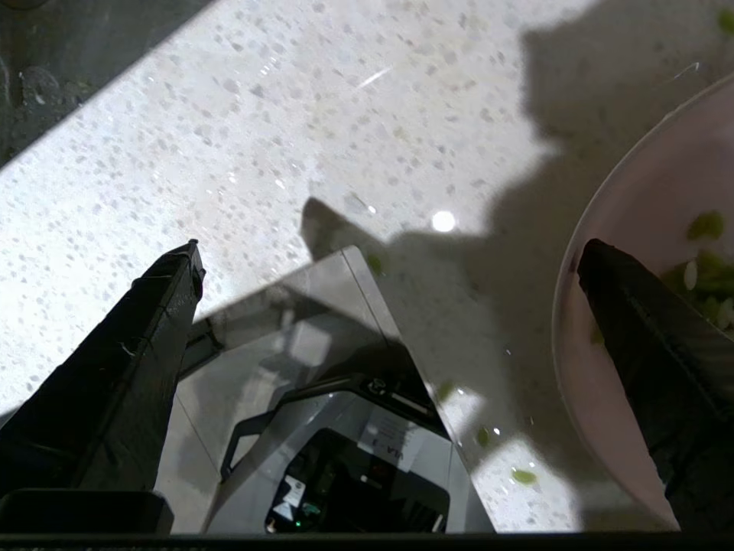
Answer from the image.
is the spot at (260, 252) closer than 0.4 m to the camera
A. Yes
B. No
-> A
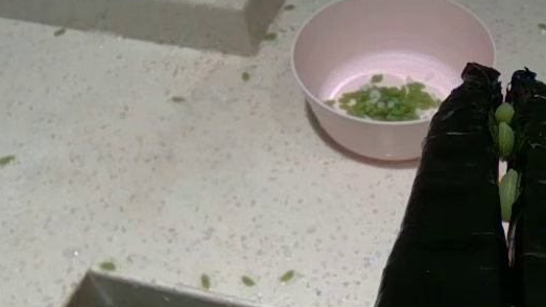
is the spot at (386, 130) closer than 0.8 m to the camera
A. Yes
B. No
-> A
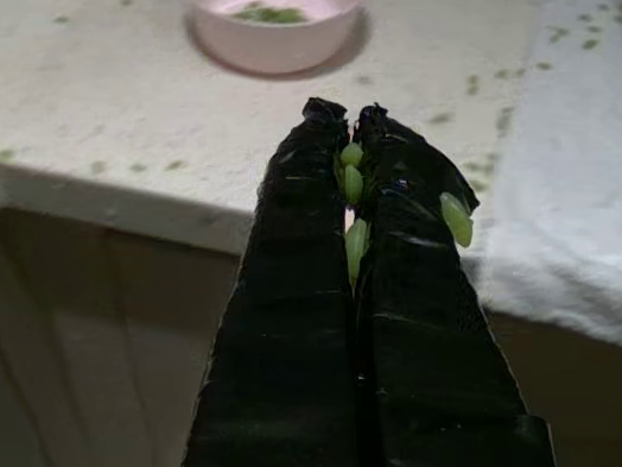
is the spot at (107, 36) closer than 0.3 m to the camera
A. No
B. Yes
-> A
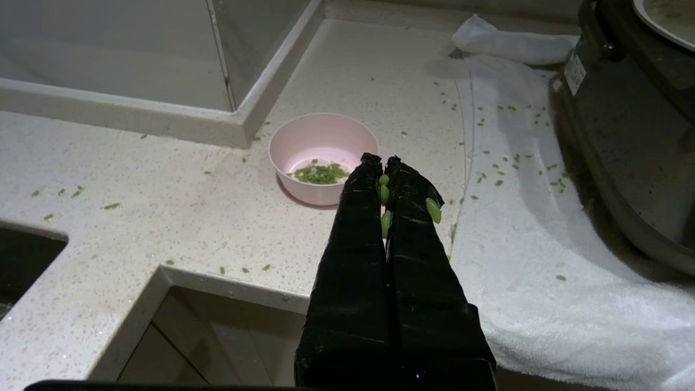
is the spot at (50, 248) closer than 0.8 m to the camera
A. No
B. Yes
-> B
